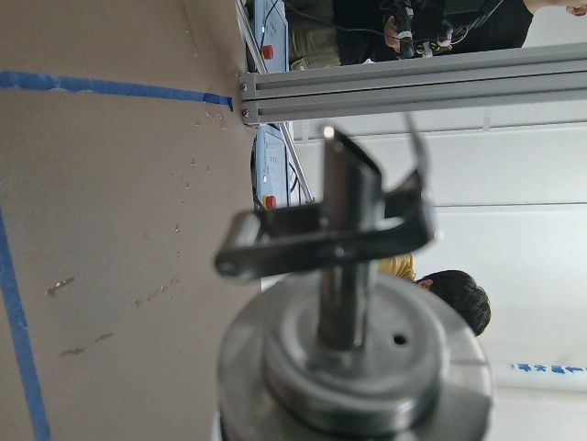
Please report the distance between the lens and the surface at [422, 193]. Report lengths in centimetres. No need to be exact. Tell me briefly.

The distance between the lens and the surface at [422, 193] is 15 cm.

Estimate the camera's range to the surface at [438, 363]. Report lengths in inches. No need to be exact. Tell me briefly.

From the lens, the surface at [438, 363] is about 6 in away.

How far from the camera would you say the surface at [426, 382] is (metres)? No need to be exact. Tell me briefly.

The distance between the lens and the surface at [426, 382] is 0.15 m.

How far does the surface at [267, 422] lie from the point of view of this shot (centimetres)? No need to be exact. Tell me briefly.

In camera coordinates, the surface at [267, 422] has a depth of 15 cm.

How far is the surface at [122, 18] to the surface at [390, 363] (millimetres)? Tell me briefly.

The surface at [390, 363] lies at a distance from the surface at [122, 18] of about 324 mm.

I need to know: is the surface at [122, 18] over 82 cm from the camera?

no

